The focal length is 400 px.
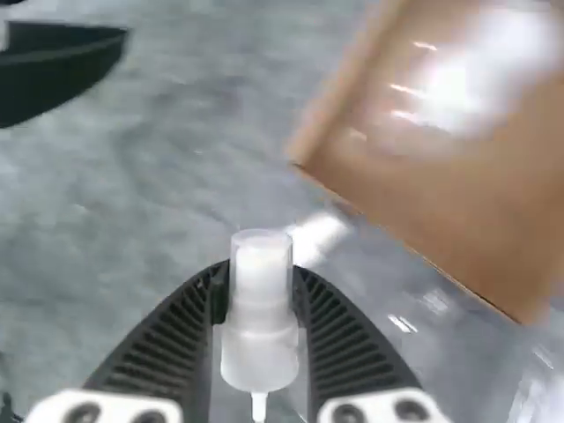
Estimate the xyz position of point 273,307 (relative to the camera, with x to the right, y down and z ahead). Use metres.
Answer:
(-0.005, 0.030, 0.124)

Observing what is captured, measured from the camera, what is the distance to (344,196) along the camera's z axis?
0.292 metres

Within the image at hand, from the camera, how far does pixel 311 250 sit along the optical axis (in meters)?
0.277

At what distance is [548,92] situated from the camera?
26.8 cm

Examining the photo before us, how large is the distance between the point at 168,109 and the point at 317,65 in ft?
0.380

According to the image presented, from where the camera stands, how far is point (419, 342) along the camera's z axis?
25.9 cm

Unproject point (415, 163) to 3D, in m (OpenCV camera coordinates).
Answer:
(0.092, -0.035, 0.291)

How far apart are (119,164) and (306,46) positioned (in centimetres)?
16.5

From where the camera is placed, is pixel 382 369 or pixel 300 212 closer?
pixel 382 369

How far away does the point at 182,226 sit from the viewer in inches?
11.62

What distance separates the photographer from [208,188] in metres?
0.295

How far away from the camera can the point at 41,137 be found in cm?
29.1

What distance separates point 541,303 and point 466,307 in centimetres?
5.0

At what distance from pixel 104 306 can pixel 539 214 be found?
320 millimetres

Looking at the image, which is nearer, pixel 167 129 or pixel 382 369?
pixel 382 369

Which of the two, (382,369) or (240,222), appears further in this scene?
(240,222)

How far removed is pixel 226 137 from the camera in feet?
0.977
